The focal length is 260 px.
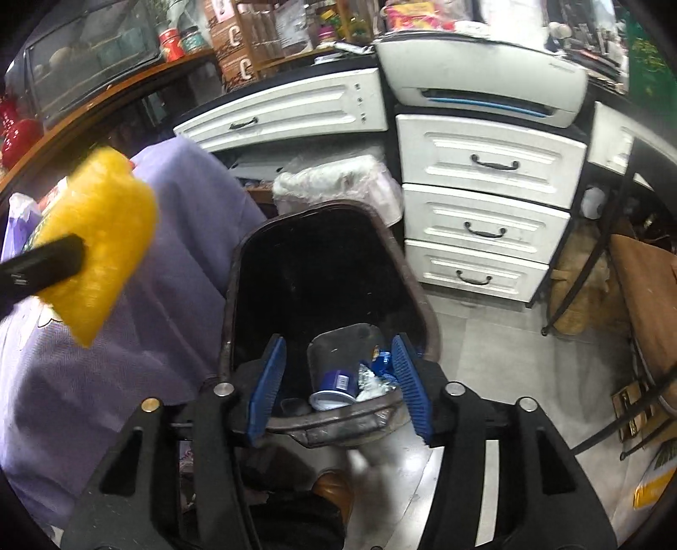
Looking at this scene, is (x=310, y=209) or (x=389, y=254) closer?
(x=389, y=254)

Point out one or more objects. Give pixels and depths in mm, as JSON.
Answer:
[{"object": "trash bin", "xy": [237, 270], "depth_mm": 312}, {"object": "blue-and-white cup", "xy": [334, 385], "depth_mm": 408}]

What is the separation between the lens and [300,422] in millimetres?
172

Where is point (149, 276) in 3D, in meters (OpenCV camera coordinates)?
(-0.144, 0.002, 0.160)

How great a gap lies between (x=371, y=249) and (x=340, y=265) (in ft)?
0.29

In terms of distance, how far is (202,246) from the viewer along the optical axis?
262 mm

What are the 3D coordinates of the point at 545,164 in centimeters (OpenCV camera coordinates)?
(42.2, -22.2, 37.1)

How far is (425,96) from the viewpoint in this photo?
38.9 centimetres

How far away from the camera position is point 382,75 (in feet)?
1.32

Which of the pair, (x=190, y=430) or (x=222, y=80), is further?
(x=222, y=80)

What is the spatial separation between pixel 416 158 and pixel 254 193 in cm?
53.8

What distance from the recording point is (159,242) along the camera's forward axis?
0.554ft

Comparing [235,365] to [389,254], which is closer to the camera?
[235,365]

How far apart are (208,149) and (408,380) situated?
907mm

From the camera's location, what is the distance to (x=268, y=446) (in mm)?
613

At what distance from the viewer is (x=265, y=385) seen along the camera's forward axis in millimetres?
83

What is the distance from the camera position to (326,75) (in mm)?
434

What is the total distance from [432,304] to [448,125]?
0.56 meters
